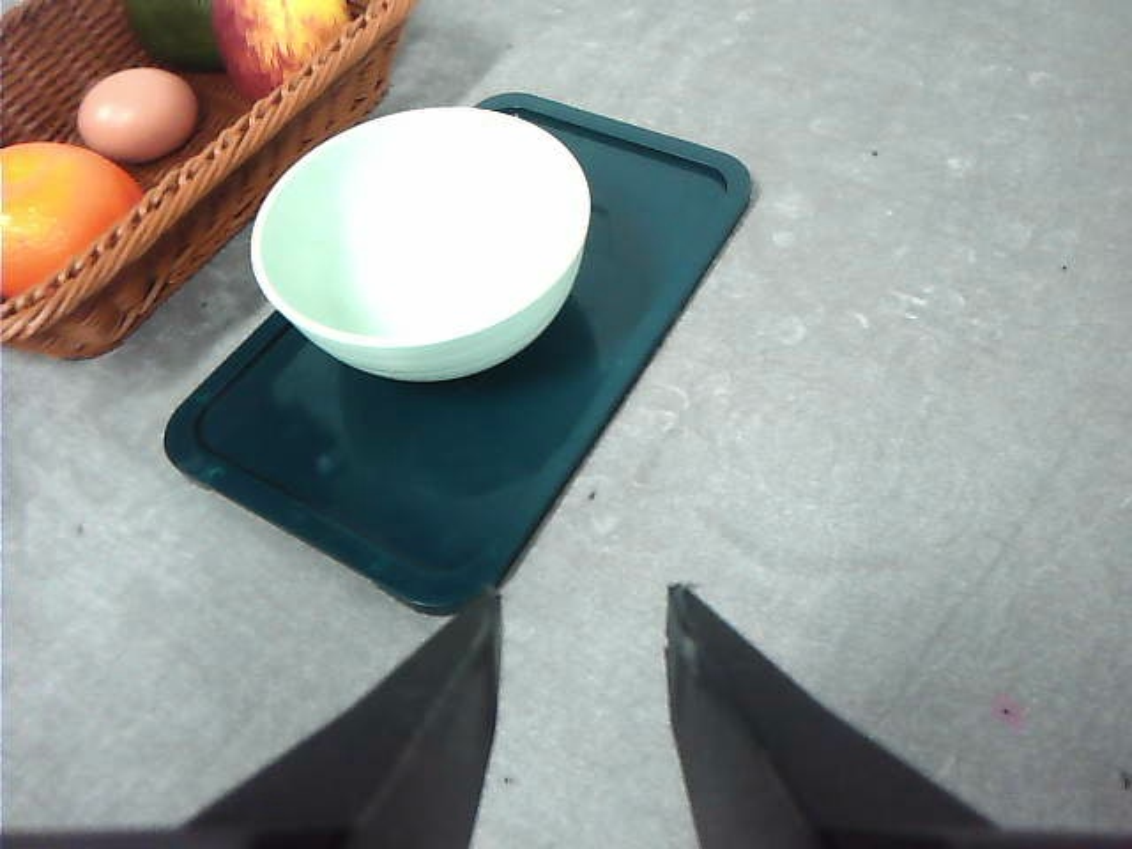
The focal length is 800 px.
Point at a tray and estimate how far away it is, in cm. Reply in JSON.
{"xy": [421, 485], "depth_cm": 31.7}
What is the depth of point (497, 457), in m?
0.321
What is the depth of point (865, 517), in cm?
30.1
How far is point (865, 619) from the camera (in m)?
0.280
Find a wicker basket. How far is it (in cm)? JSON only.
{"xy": [64, 45], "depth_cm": 43.7}
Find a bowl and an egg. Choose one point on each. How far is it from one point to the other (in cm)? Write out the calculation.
Bowl: pixel (418, 243), depth ≈ 36.6 cm
Egg: pixel (138, 114), depth ≈ 39.9 cm
Offset in the image plane ≈ 16.2 cm
Depth offset = 39.9 - 36.6 = 3.3 cm
Straight-line distance = sqrt(offset in the image plane^2 + depth offset^2) = sqrt(16.2^2 + 3.3^2) = 16.5 cm
